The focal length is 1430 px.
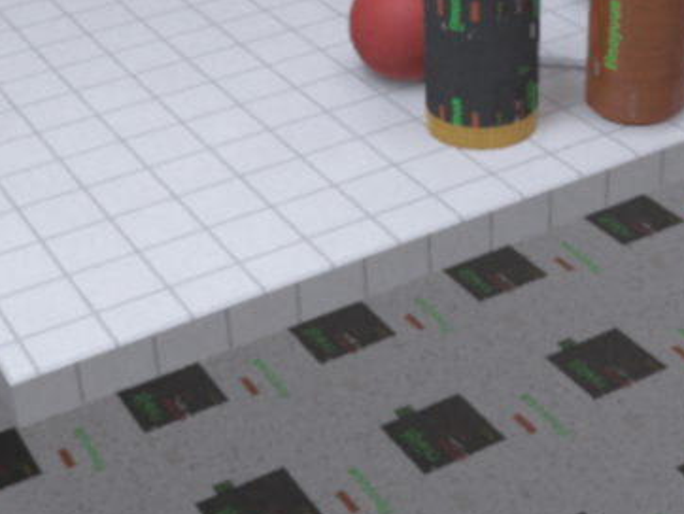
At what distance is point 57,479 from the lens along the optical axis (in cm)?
155.4

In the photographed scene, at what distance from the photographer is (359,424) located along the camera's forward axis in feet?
5.264

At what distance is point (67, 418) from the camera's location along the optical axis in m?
1.638

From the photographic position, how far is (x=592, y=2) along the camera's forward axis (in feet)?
2.712

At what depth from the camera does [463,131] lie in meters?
0.833

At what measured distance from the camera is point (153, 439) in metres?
1.600

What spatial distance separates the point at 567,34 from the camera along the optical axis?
963 millimetres

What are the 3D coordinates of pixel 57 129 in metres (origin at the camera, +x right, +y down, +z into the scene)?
(-0.178, -0.080, 0.887)

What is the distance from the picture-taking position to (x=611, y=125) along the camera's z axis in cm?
85.5

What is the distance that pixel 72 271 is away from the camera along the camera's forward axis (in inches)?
29.66
